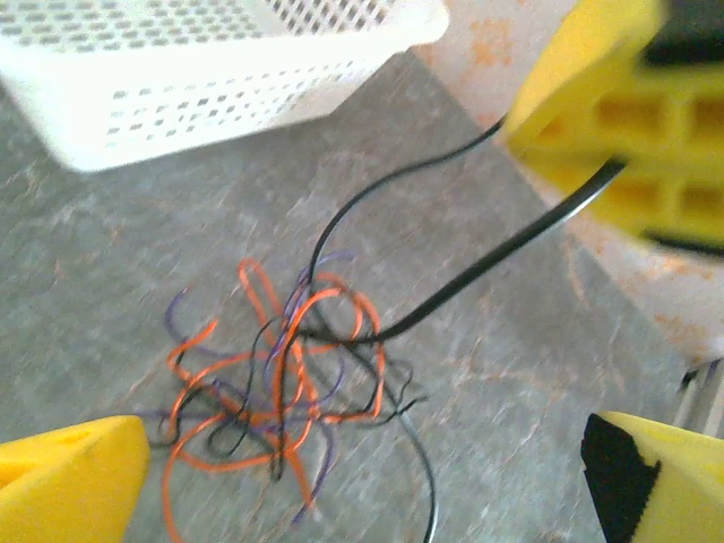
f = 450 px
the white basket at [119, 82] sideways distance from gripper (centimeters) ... 8.7 to the left
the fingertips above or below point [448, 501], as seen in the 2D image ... above
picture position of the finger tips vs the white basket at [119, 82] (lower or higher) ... lower
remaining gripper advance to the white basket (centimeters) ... 9.9
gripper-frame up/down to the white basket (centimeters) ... 6.5 up
